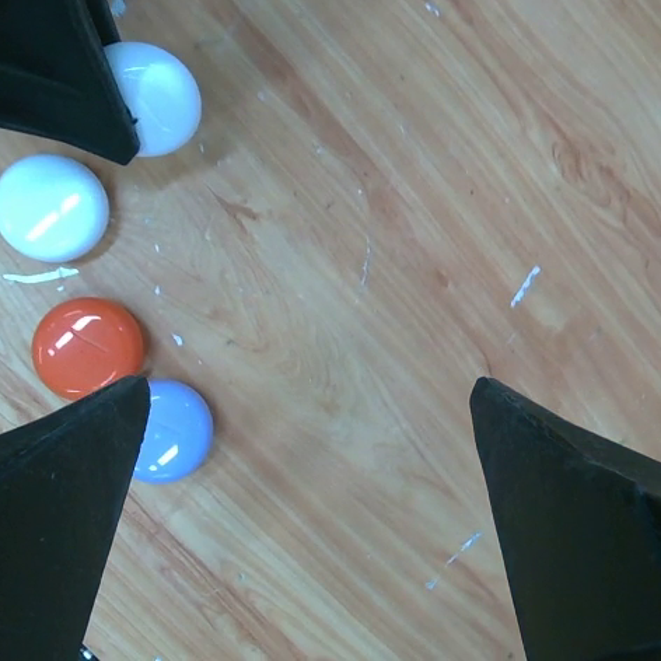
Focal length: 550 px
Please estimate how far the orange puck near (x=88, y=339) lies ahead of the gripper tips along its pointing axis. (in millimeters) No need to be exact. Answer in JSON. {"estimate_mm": 71}
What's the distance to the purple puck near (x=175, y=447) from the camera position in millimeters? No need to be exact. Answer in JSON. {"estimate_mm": 254}
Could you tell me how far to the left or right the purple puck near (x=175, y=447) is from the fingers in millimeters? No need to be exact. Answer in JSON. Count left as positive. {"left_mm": 66}
